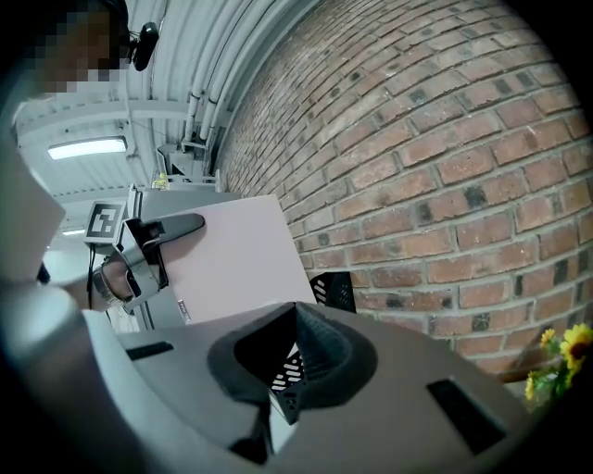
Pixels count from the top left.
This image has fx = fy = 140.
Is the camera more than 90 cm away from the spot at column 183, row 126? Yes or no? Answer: yes
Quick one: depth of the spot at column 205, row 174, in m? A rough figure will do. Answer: Estimated at 1.72 m.
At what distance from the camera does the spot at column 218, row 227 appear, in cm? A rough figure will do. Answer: Its depth is about 21 cm.
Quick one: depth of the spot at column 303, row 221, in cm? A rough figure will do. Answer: Maybe 46 cm.
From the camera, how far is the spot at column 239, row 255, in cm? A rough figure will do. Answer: 22 cm, roughly.
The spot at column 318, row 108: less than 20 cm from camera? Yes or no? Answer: no
